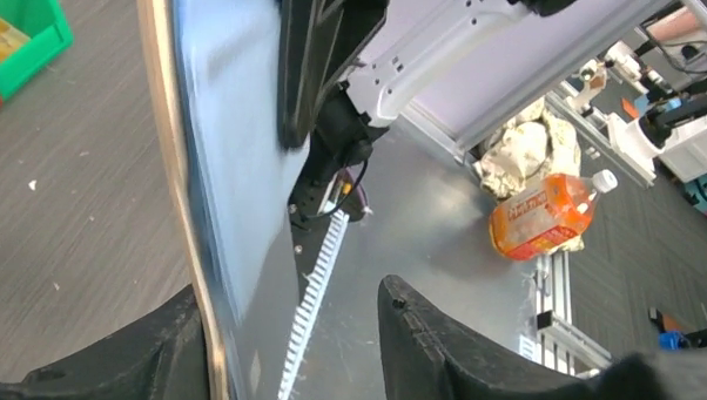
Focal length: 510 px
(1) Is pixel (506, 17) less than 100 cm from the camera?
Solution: yes
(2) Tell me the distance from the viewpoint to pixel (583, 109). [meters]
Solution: approx. 1.411 m
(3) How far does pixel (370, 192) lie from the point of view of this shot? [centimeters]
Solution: approx. 75.9 cm
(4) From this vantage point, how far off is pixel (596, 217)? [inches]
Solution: approx. 126.1 in
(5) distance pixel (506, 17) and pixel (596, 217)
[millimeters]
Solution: approx. 3027 mm
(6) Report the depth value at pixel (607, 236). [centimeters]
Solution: approx. 317.2 cm
